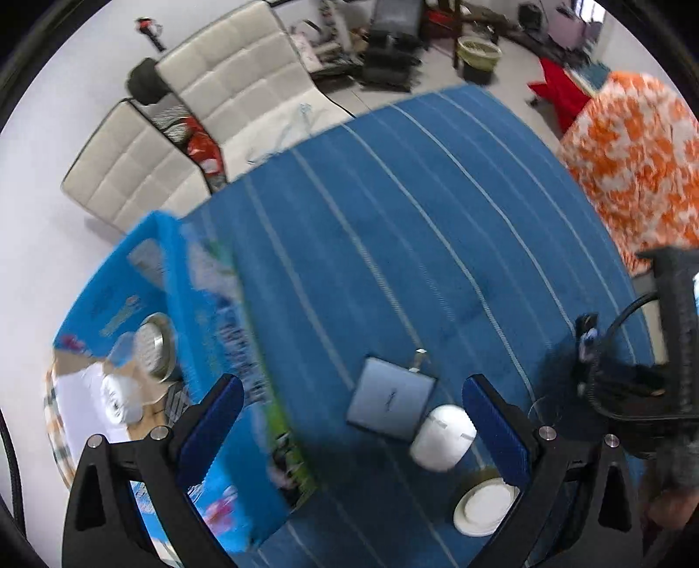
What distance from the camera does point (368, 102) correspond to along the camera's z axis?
1.180m

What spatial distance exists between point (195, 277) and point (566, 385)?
32.6 centimetres

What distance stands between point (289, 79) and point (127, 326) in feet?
2.842

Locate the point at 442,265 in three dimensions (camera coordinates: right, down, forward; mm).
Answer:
(78, -27, 220)

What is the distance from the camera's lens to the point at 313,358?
22.6cm

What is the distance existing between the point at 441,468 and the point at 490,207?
23.5 centimetres

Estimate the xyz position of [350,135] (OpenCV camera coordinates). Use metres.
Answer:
(-0.001, -0.184, 0.265)

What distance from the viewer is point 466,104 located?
0.248m

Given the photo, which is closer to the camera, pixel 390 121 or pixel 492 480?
pixel 492 480

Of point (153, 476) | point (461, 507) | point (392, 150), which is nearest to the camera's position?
point (153, 476)

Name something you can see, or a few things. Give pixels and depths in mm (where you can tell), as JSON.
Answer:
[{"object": "metal tin", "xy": [151, 348], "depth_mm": 195}, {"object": "white round lid", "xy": [485, 509], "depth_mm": 155}, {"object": "white jar", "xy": [118, 396]}, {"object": "white oval case", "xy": [444, 431], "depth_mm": 178}, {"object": "blue carton box", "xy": [219, 350], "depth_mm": 169}, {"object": "grey charger", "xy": [392, 403], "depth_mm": 183}]

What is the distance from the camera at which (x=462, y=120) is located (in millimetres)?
244

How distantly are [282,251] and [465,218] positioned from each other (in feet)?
0.581

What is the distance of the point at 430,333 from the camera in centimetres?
21.2

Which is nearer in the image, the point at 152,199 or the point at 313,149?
the point at 313,149

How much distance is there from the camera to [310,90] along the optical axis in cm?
70.8

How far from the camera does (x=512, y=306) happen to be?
201 mm

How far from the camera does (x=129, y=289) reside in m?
0.202
